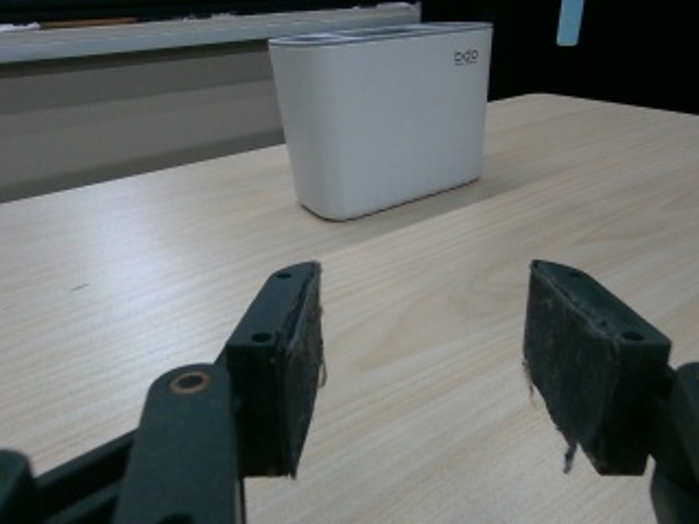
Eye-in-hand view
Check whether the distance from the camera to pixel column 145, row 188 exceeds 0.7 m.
No
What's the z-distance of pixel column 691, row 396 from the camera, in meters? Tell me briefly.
From where the picture was taken, pixel column 691, row 396 is about 0.059 m away.
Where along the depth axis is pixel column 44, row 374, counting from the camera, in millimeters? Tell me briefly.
Pixel column 44, row 374 has a depth from the camera of 210 mm.
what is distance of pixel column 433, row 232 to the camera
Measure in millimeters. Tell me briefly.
The z-distance from the camera to pixel column 433, row 232 is 297 mm.
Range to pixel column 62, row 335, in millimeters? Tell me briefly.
Seen from the camera, pixel column 62, row 335 lies at a depth of 234 mm.
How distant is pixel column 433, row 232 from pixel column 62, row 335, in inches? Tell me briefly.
Pixel column 62, row 335 and pixel column 433, row 232 are 8.1 in apart.
